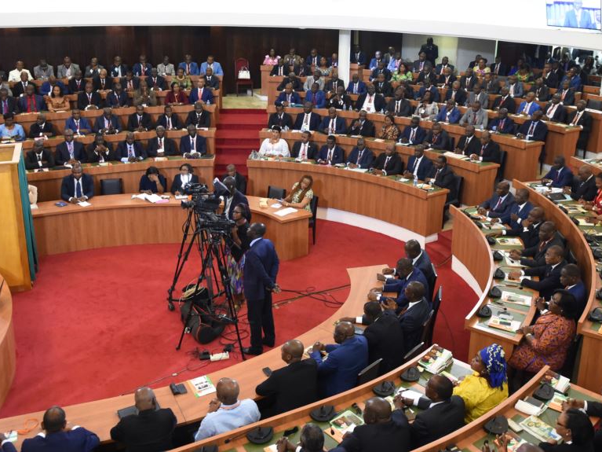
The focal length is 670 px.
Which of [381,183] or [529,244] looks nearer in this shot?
[529,244]

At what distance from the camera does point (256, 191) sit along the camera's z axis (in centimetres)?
1421

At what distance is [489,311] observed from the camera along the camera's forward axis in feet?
25.2

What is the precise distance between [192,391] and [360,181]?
7649mm

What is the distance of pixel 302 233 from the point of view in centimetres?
1180

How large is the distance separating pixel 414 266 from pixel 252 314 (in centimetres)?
213

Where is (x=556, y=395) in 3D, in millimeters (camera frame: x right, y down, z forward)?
(2293, 1517, 6007)

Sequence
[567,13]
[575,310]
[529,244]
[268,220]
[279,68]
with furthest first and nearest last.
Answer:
[279,68] > [567,13] > [268,220] > [529,244] > [575,310]

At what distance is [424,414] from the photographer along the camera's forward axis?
551 centimetres

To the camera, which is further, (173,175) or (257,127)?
(257,127)

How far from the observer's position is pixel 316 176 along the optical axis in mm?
13942

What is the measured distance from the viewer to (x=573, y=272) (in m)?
7.63

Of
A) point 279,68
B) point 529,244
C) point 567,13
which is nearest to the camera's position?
point 529,244

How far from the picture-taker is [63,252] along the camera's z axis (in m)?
12.1

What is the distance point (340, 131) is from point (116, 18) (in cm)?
684

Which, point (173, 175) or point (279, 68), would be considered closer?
point (173, 175)

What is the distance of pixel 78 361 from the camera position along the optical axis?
8642 millimetres

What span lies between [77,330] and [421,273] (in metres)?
4.80

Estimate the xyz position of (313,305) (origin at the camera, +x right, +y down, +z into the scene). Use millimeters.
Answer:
(191, 1196, 10178)

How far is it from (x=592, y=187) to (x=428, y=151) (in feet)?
11.7

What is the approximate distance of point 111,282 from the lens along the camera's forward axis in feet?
35.8

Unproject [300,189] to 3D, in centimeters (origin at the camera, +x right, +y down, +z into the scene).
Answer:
(-1, -65, 1224)

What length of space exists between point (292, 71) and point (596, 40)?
26.1ft
